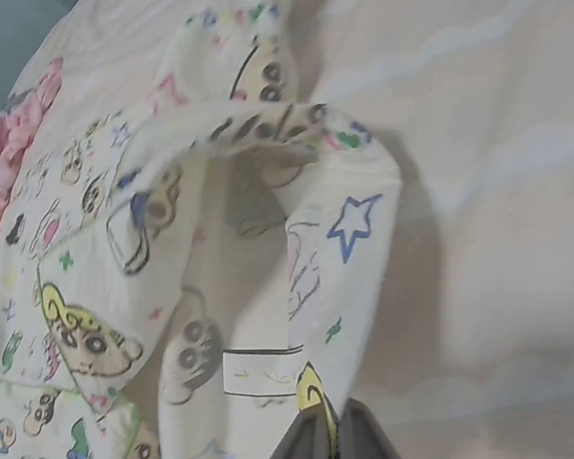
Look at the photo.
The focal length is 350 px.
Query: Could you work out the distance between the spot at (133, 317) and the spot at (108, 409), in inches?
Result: 2.7 inches
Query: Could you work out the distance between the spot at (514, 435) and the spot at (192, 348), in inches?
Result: 4.8 inches
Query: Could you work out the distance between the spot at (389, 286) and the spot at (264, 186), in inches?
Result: 2.5 inches
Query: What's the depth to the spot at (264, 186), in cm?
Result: 14.2 centimetres
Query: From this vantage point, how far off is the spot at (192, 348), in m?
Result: 0.139 metres
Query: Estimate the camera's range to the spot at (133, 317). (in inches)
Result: 4.7 inches
